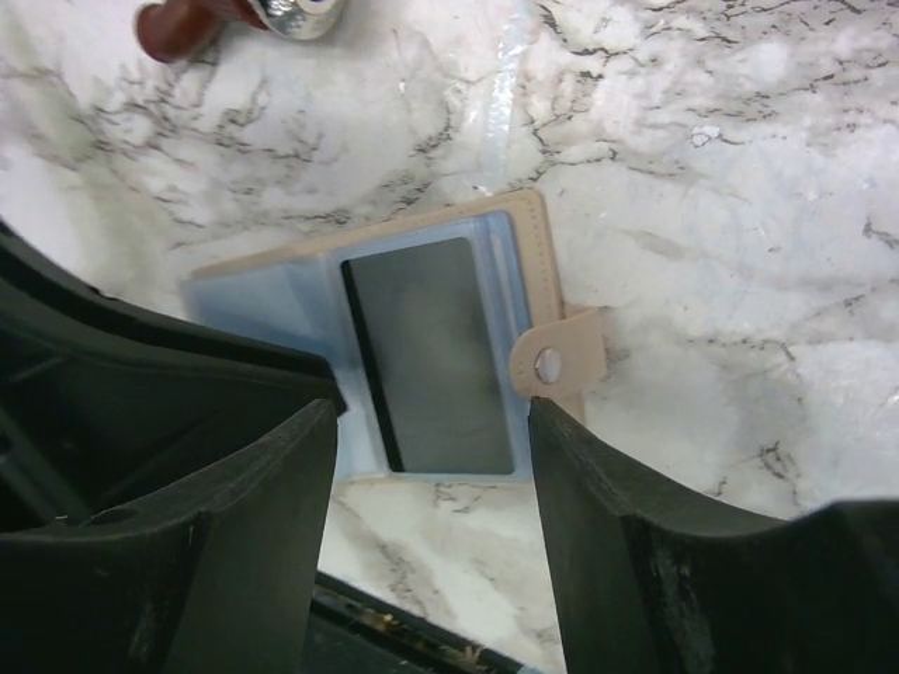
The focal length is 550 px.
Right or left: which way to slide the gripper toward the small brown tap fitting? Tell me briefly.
Confirmed: left.
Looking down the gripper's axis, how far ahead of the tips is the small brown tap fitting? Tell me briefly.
Looks like 13.1 cm.
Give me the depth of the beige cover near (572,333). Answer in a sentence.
It's about 16.8 cm away.
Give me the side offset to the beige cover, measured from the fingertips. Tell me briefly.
Approximately 4.3 cm to the right.
